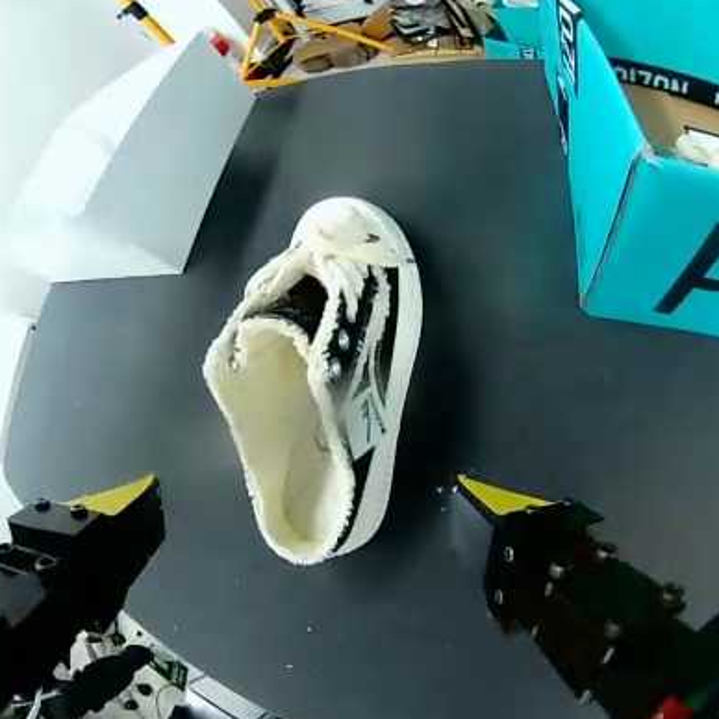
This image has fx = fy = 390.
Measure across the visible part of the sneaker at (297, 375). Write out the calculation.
Actual size ≈ 12.5 cm
Endpoints: (205, 358), (404, 396)
Size in pixels = √((404 - 205)² + (396 - 358)²) = 203 px
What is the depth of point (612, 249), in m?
0.147
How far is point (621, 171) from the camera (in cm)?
10.7
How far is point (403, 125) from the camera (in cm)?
33.5
